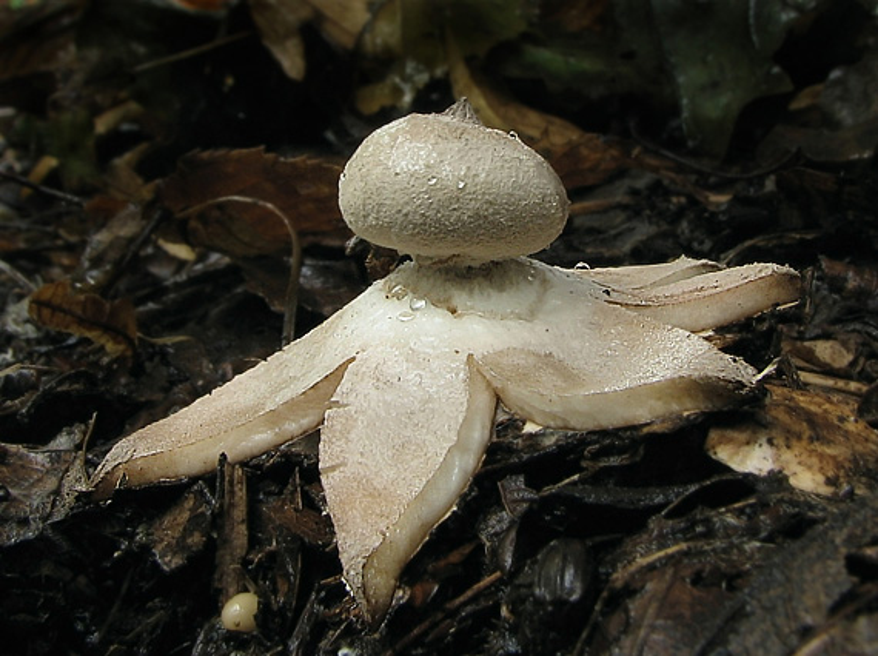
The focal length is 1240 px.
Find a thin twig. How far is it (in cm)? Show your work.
Position in the image: (293, 256)
Opposite edges: (236, 196), (294, 334)
Size in pixels = √((294 - 236)² + (334 - 196)²) = 150 px
Real size ≈ 2.0 cm
Depth = focal length · real size / size in pixels = 1240 · 2.0 / 150 = 16.5 cm
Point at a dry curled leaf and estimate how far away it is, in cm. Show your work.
Position in the image: (547, 131)
Opposite edges: (449, 73), (667, 168)
Size in pixels = √((667 - 449)² + (168 - 73)²) = 238 px
Real size ≈ 3.7 cm
Depth = focal length · real size / size in pixels = 1240 · 3.7 / 238 = 19.3 cm
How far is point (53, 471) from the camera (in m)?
0.14
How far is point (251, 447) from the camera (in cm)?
13.6
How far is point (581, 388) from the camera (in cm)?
12.9
